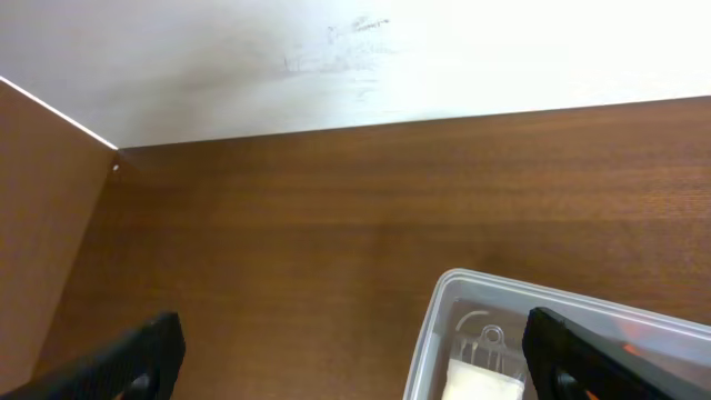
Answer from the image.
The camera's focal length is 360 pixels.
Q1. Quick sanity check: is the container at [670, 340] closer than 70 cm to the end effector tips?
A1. Yes

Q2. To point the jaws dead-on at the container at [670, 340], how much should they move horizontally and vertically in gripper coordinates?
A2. Right 29.2 cm and down 19.1 cm

